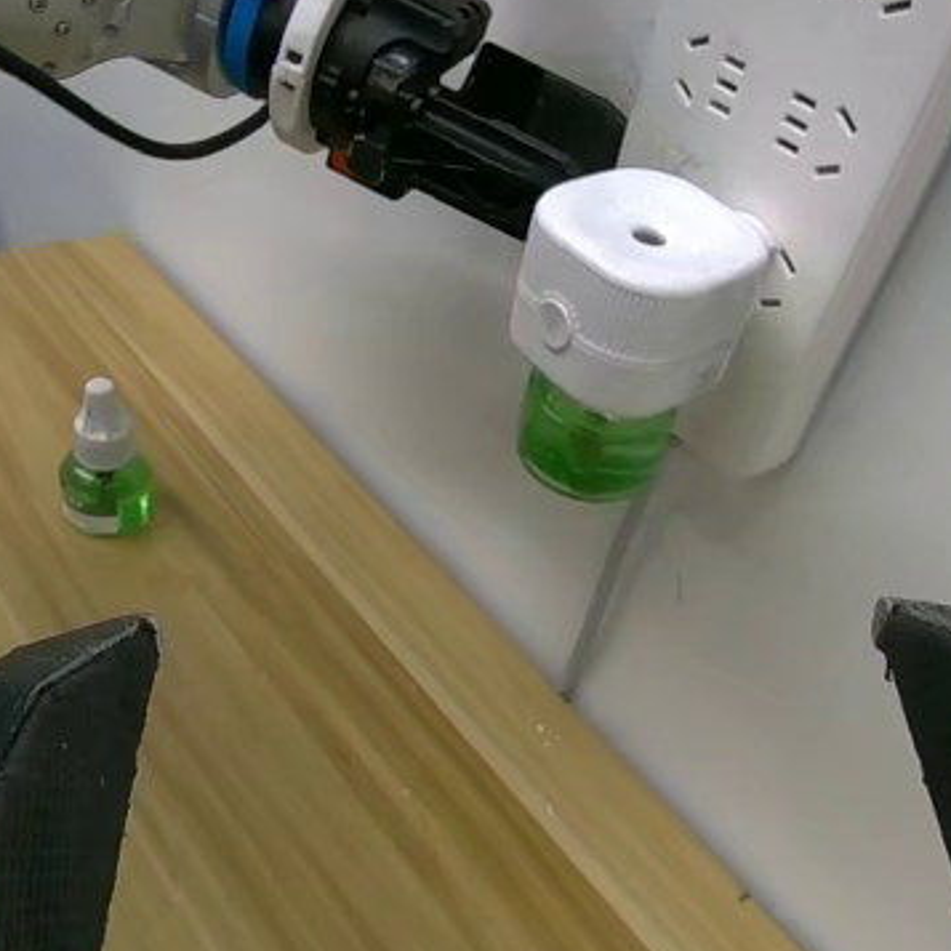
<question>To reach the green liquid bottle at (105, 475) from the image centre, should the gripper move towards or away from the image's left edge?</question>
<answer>towards</answer>
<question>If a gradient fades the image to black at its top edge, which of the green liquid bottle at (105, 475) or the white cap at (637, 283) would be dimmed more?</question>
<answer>the white cap</answer>
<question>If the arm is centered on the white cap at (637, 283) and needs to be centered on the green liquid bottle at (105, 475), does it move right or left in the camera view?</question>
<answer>left</answer>
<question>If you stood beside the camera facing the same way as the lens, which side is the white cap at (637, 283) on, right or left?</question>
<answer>right</answer>
